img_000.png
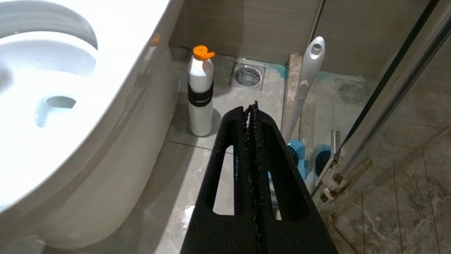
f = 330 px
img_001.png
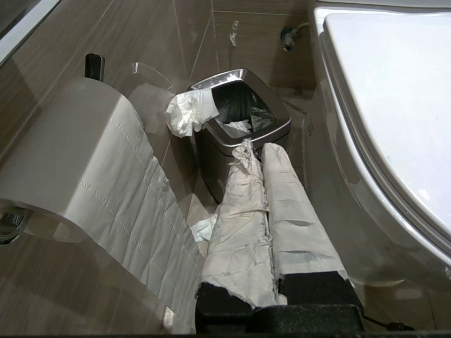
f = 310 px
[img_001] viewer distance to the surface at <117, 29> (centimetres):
38.9
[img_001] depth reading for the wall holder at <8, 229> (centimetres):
16.8
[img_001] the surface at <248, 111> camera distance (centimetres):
77.5
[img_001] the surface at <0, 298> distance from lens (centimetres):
24.9
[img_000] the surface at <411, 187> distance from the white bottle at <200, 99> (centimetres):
53.5
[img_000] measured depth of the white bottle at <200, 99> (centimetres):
71.7
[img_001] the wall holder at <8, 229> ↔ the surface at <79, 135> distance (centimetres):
6.8
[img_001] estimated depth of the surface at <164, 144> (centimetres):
61.9
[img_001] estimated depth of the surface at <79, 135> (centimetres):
20.0
